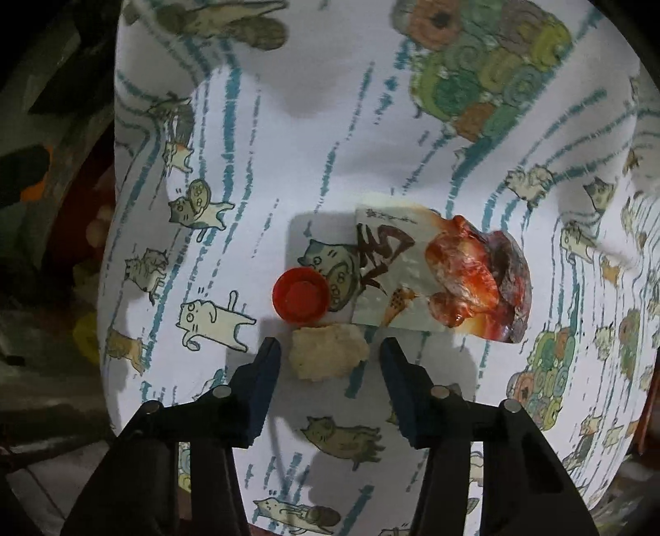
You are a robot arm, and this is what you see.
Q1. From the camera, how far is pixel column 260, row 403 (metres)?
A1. 0.082 m.

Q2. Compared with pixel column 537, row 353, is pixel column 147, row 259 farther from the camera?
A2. Yes.

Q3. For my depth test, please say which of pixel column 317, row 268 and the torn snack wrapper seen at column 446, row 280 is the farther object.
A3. Pixel column 317, row 268.

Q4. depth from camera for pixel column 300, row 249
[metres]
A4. 0.142 m.

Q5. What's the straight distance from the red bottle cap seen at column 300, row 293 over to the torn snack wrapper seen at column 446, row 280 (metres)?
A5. 0.075 m.

